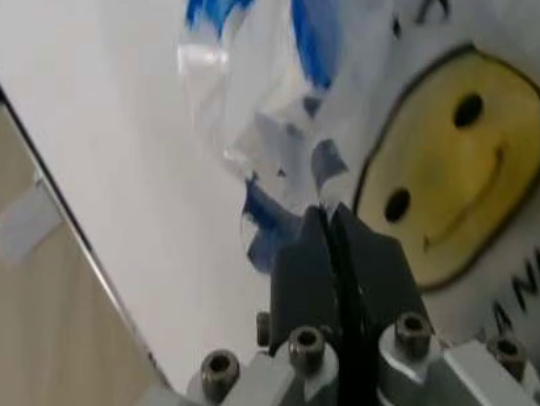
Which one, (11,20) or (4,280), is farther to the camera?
(4,280)

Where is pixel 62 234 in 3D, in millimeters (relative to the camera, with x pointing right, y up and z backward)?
(-934, -107, -1937)

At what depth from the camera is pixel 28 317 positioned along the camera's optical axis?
181.7cm

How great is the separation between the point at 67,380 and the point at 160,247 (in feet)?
4.635

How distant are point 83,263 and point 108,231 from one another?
4.013ft

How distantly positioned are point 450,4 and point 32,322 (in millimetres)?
1990

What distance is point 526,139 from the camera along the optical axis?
0.232 meters

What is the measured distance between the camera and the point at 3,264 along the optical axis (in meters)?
1.820

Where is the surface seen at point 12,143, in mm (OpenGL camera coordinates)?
(-1144, 196, -1923)

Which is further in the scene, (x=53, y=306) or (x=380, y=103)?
(x=53, y=306)

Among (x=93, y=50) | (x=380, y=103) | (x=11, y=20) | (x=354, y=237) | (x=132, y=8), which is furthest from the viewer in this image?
(x=11, y=20)

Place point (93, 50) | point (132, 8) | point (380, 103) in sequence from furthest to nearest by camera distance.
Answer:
point (93, 50) > point (132, 8) > point (380, 103)

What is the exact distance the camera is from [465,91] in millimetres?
250

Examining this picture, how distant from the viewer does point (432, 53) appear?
0.849ft

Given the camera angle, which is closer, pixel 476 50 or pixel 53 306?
pixel 476 50

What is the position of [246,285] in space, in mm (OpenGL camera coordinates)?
(-29, -78, -537)

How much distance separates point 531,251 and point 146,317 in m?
0.752

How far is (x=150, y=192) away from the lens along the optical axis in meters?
0.648

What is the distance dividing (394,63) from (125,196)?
55.7 cm

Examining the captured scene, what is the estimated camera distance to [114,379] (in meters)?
1.870

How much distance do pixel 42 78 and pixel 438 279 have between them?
0.776 metres

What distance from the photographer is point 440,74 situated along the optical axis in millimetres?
260

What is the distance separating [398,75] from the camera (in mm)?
279
